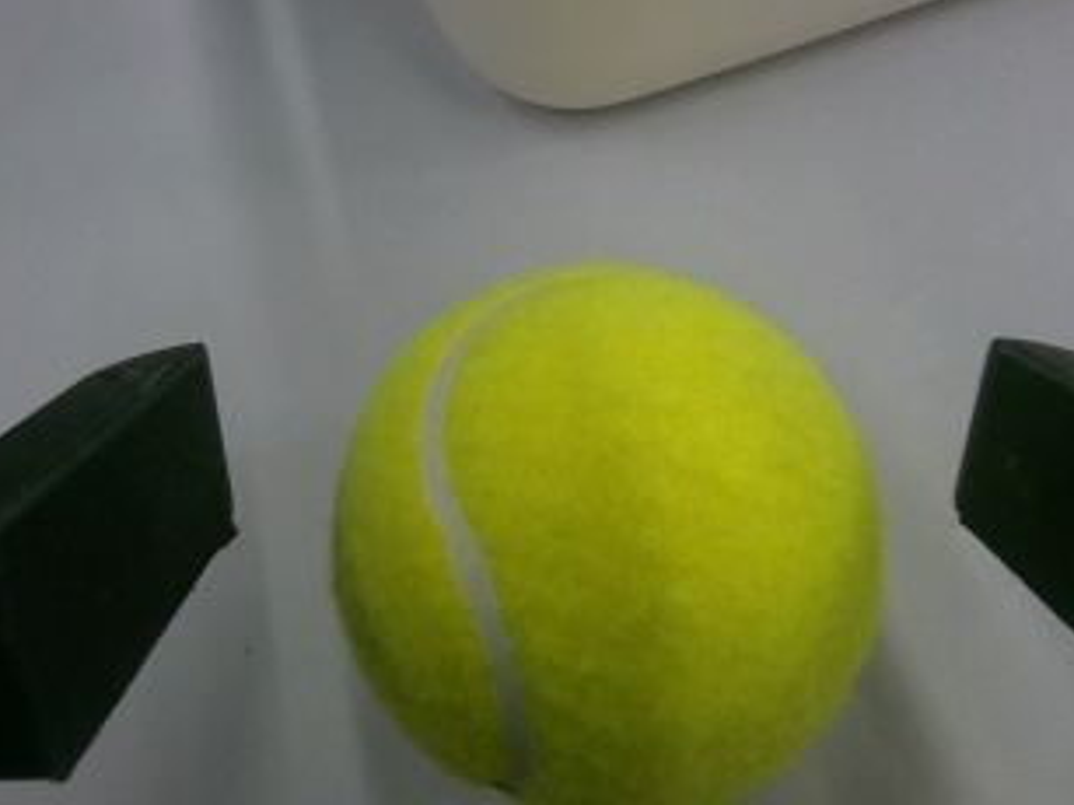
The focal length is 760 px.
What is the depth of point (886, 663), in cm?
12.1
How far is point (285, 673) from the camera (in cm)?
12.7
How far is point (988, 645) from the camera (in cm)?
12.0
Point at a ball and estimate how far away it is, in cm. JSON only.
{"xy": [603, 526], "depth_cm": 7.0}
